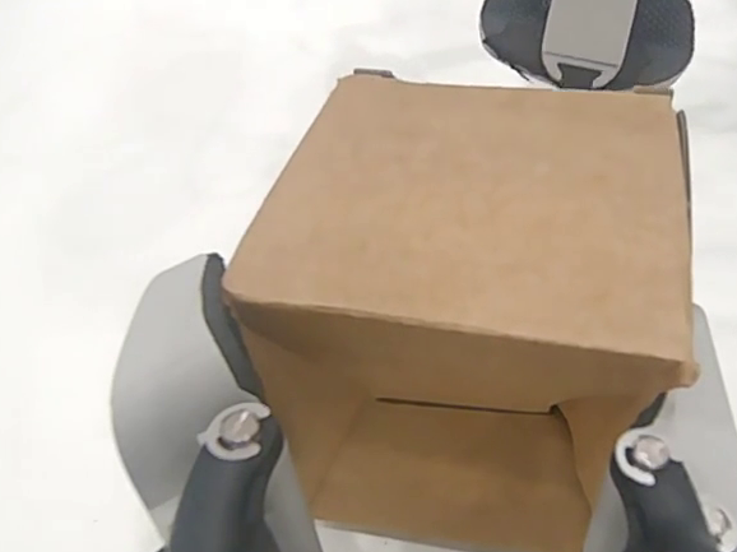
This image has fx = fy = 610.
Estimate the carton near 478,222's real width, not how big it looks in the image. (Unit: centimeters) 7.3 cm.
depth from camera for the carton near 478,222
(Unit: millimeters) 110 mm.
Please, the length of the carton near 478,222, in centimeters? 10.8 cm.
